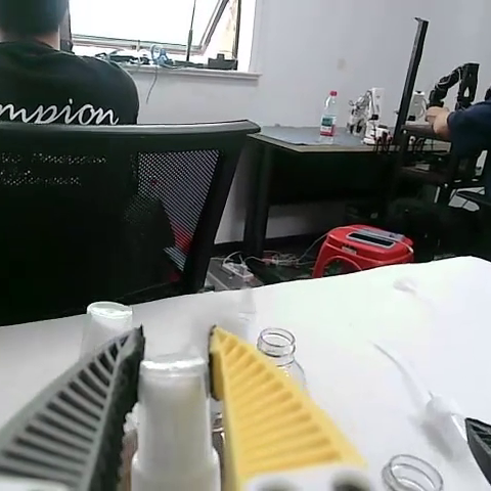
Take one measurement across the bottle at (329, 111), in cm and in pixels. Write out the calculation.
True size ≈ 18.9 cm
Endpoints: (326, 143), (331, 91)
Apparent size = √((331 - 326)² + (143 - 91)²) = 52 px
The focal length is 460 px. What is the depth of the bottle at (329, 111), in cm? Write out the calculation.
Distance = focal length × true size / apparent size = 460 × 18.9 / 52 = 167.2 cm
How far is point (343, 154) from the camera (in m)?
2.10
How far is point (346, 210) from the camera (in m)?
2.10
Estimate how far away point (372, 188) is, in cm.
209.0
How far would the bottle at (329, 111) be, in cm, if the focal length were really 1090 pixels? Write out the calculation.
Distance = focal length × true size / apparent size = 1090 × 18.9 / 52 = 396.2 cm
